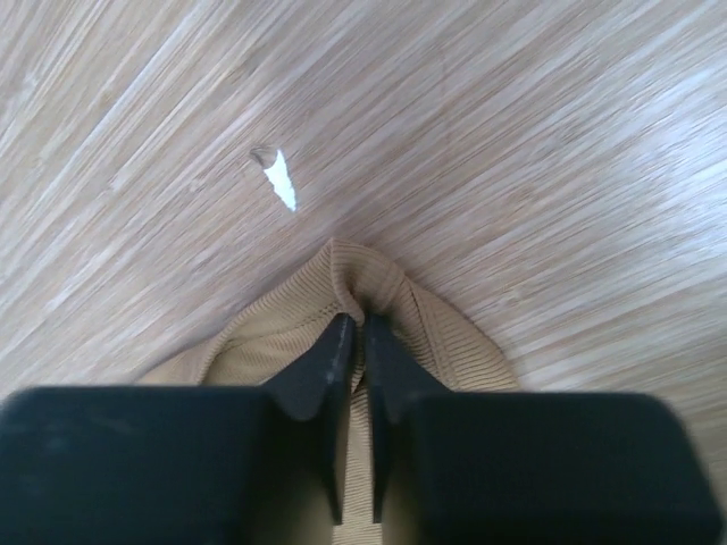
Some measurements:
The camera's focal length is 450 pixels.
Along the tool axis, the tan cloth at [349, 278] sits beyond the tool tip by 0.009 m.
